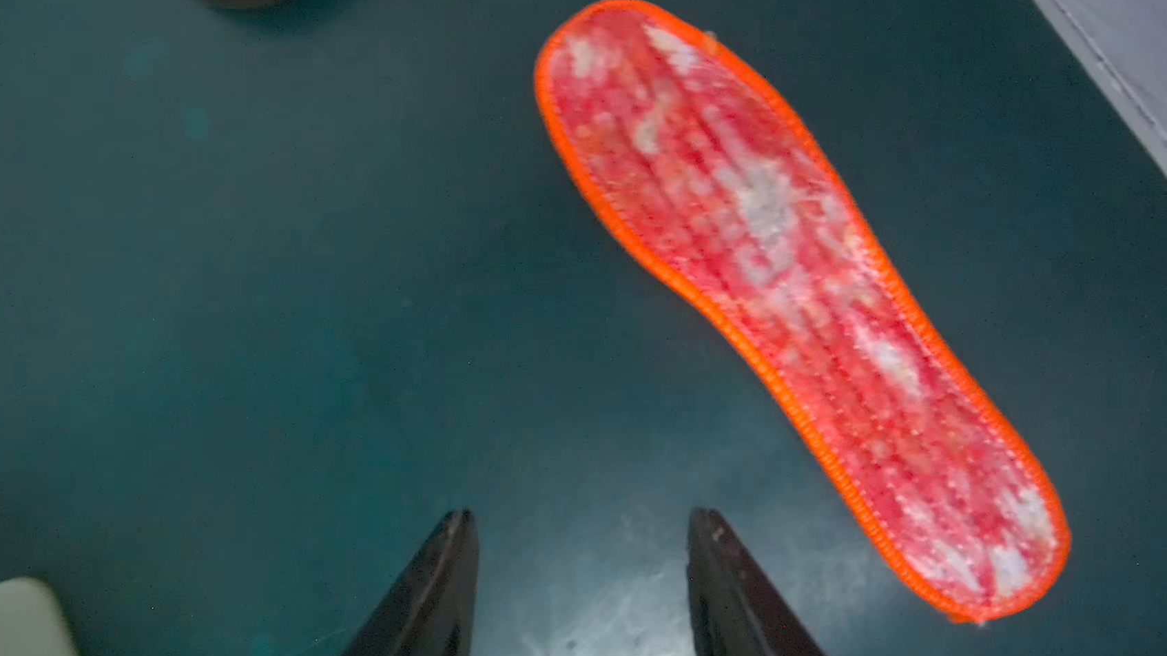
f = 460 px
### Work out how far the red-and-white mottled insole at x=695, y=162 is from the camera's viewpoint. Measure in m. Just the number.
0.174

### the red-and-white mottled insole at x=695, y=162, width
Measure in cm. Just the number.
5.9

